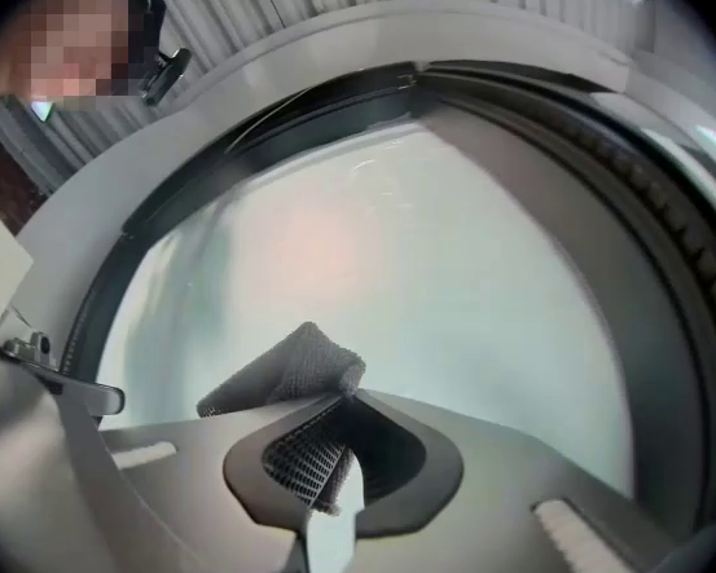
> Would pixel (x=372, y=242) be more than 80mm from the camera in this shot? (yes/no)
yes
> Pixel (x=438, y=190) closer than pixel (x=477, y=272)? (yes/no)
no
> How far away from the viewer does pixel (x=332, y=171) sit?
roughly 268mm
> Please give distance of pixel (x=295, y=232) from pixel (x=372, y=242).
roughly 94mm
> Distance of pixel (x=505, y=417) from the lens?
roughly 77mm
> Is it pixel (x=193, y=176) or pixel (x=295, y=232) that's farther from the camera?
pixel (x=193, y=176)
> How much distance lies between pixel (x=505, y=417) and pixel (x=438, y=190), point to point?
roughly 199mm
